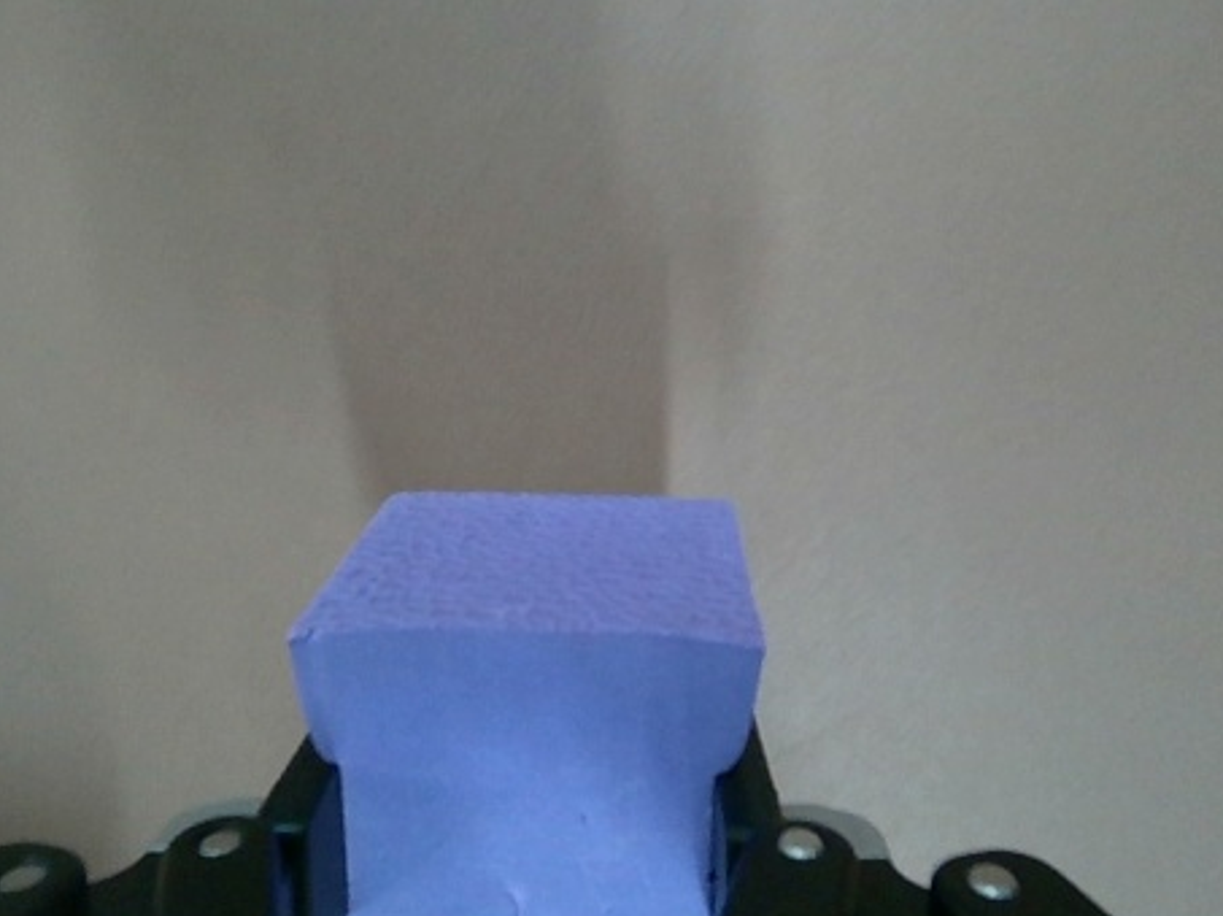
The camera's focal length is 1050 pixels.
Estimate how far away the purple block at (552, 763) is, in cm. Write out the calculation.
Real size ≈ 5.1 cm
Endpoints: (338, 763), (730, 763)
Apparent size = 730 - 338 = 392 px
Distance = focal length × real size / apparent size = 1050 × 5.1 / 392 = 13.7 cm
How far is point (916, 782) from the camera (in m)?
0.244
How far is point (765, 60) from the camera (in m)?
0.220
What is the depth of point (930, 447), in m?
0.232
